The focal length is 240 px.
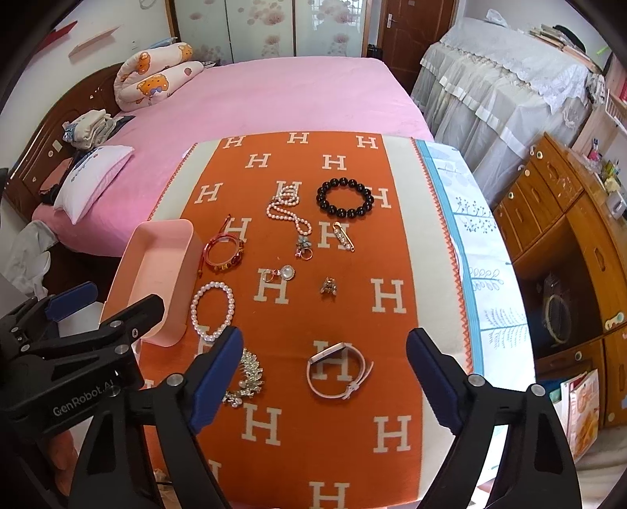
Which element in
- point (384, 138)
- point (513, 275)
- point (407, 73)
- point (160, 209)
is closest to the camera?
point (513, 275)

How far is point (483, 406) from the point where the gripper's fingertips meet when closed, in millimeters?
89

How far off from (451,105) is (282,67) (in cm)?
115.3

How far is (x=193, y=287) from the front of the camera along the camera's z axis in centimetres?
29.7

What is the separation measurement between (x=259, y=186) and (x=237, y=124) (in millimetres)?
575

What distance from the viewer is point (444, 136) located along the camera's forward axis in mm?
1333

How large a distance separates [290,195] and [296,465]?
381 mm

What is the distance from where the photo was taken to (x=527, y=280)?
1089mm

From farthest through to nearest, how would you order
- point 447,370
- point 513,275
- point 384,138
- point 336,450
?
point 384,138
point 513,275
point 336,450
point 447,370

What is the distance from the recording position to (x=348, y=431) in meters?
0.22

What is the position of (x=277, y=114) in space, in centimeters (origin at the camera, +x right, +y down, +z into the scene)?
(-17.9, -59.4, 76.7)

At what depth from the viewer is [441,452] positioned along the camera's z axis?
20.1 centimetres

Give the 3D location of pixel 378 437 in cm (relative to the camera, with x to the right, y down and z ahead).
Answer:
(6.1, 18.9, 21.7)

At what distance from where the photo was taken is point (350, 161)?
429 mm

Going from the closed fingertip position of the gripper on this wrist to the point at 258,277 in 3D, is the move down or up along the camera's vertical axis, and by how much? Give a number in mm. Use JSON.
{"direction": "up", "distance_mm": 27}

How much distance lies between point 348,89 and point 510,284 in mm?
1090

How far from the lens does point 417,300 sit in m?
0.30

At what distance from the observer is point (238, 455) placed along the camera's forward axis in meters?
0.20

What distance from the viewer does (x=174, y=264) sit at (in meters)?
0.32

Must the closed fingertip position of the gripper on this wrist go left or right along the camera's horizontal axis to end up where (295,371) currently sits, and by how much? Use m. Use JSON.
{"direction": "left", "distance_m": 0.034}

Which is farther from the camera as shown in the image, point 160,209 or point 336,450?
point 160,209

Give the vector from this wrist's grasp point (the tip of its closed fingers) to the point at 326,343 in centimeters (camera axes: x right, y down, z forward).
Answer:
(0.1, 4.9, 14.3)

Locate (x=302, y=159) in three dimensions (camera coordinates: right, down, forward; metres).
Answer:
(-0.043, -0.212, 0.428)

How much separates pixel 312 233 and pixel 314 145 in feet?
0.77

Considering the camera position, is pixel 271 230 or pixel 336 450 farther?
pixel 271 230

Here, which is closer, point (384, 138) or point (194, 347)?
point (194, 347)

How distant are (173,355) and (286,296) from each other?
6.87 inches
